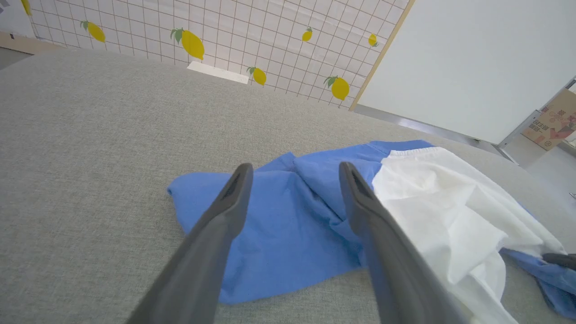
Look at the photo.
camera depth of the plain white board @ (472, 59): 0.977 m.
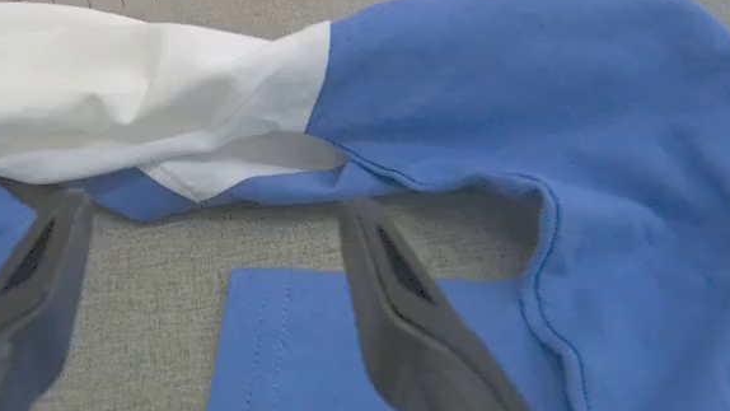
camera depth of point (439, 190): 0.199 m.
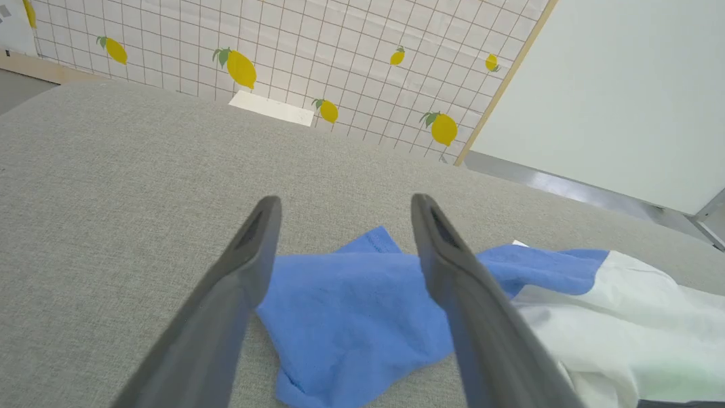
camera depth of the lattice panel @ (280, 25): 0.762 m.
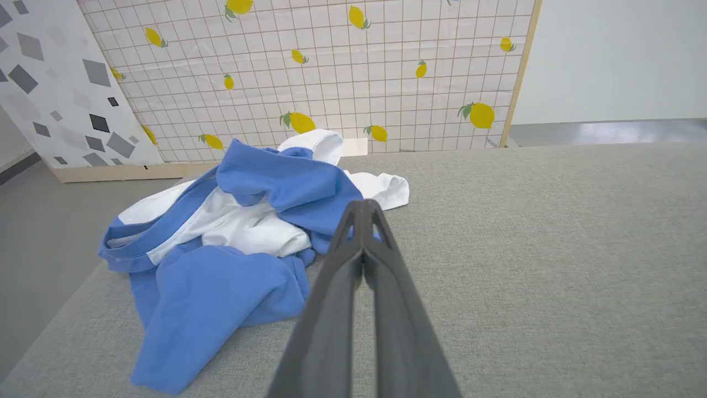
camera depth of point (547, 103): 0.974 m.
